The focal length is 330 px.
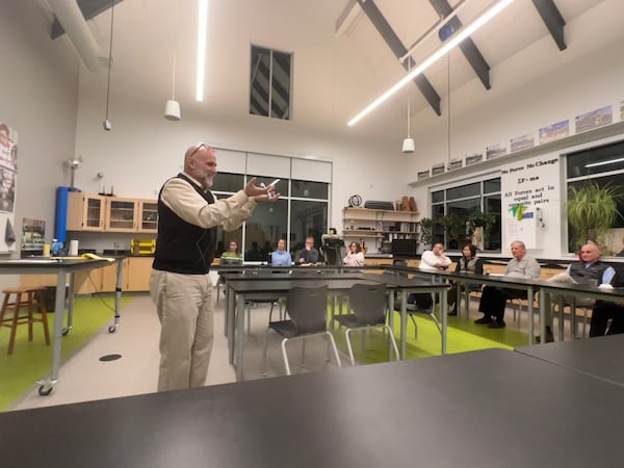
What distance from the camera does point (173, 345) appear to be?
61.9 inches

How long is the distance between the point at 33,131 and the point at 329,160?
5519 millimetres

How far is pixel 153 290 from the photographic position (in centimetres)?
160

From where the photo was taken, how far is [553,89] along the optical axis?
5.35 meters

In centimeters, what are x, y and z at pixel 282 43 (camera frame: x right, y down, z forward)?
(-60, -387, 677)

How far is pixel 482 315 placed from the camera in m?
5.12

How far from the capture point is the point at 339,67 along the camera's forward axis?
728cm

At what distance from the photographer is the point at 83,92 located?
6.26 metres

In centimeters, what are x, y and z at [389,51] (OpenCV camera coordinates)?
(164, -385, 705)

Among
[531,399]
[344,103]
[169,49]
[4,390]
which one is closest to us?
[531,399]

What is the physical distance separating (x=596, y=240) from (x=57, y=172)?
27.0ft

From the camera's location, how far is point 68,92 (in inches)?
224

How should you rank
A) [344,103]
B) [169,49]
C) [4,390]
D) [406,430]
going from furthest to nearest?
[344,103]
[169,49]
[4,390]
[406,430]

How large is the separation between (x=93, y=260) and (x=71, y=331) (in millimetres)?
1279

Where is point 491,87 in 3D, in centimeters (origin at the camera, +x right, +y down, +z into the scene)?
(346, -282, 644)

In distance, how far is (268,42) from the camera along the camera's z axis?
667 centimetres

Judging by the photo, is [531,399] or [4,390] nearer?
[531,399]

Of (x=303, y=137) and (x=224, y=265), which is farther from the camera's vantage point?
(x=303, y=137)

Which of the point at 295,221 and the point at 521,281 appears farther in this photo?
the point at 295,221

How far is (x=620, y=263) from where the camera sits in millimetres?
4000

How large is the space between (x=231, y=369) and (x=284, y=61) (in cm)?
662

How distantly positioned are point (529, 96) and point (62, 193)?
8047 millimetres

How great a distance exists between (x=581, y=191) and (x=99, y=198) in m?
7.77
